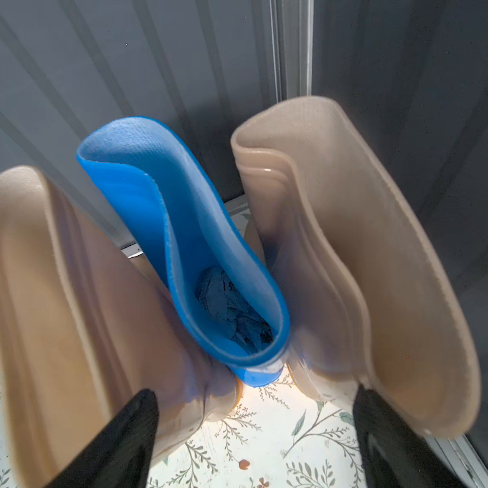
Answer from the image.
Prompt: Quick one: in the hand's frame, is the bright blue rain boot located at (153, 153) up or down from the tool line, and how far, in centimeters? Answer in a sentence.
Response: The gripper's vertical error to the bright blue rain boot located at (153, 153), expressed in its own frame, is 5.8 cm up.

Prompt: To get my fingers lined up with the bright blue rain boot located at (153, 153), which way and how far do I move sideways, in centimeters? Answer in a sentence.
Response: Measured sideways from the fingers, the position of the bright blue rain boot located at (153, 153) is 6.6 cm to the left.

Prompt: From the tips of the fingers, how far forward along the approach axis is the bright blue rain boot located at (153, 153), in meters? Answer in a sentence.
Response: The approach-axis offset between the TCP and the bright blue rain boot located at (153, 153) is 0.113 m.

